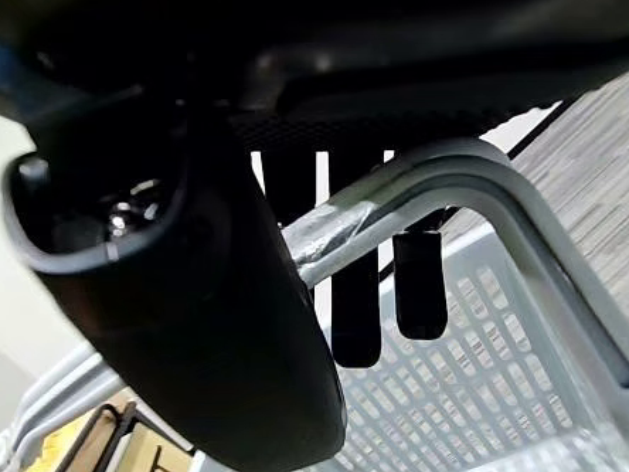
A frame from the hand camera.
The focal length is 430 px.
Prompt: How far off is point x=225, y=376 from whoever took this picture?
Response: 68 millimetres.

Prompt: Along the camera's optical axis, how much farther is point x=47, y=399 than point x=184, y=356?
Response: 74 millimetres.

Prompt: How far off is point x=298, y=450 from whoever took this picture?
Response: 86 millimetres.

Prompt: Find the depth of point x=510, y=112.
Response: 74 millimetres.

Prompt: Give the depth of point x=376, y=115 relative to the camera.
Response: 73 millimetres.

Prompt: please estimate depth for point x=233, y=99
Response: 65 millimetres.

